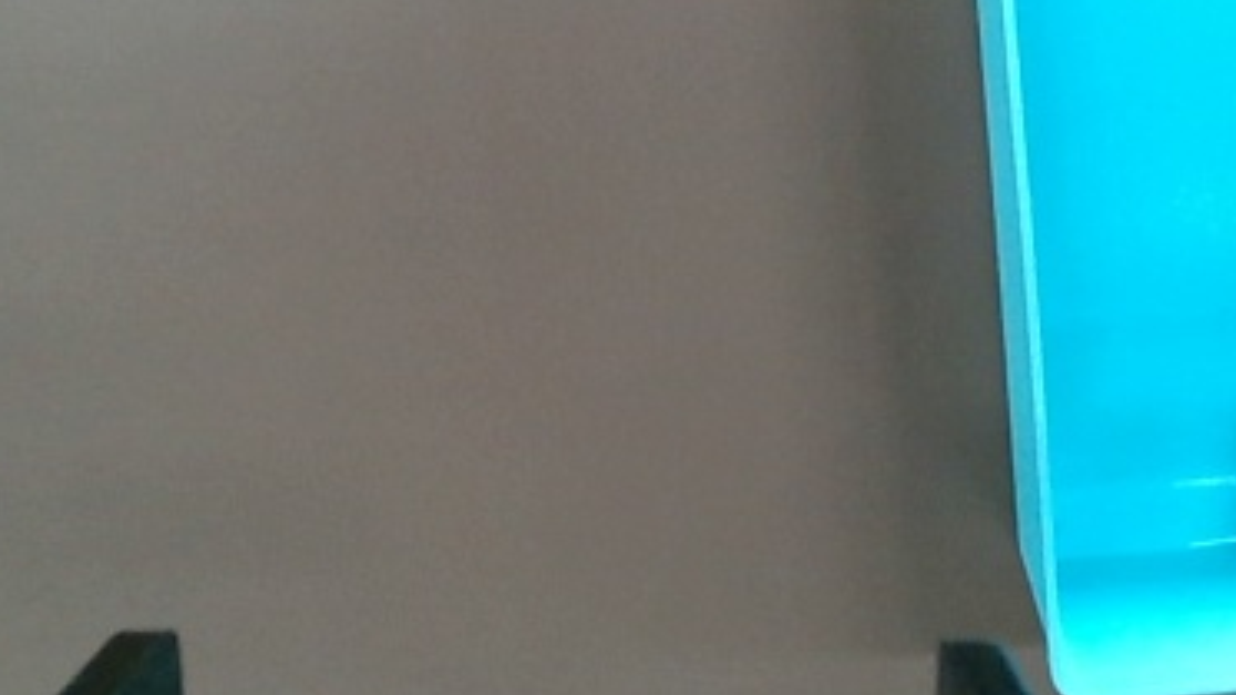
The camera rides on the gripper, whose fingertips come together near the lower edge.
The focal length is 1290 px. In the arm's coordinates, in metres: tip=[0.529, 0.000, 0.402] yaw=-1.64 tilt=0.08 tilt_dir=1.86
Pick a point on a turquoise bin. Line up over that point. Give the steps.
Turquoise bin: at (1021, 300)
Going straight down, the gripper lands at: (690, 205)
Gap right in the picture ~ 0.131 m
Gap up in the picture ~ -0.030 m
Picture right, in the arm's axes = (cos(yaw), sin(yaw)) = (cos(-1.64), sin(-1.64)) = (-0.069, -0.998)
Picture up, in the arm's axes = (-sin(yaw), cos(yaw)) = (0.998, -0.069)
Move = gap right * picture right + gap up * picture up = 0.131 * (-0.069, -0.998) + (-0.030) * (0.998, -0.069) = (-0.039, -0.129) m
Goal = tip + move = (0.529, 0.000) + (-0.039, -0.129) = (0.490, -0.129) m
Distance to move = sqrt((-0.039)**2 + (-0.129)**2) = 0.135 m
Lined up to begin with (within 0.02 m)? 0.135 >= 0.02, so no
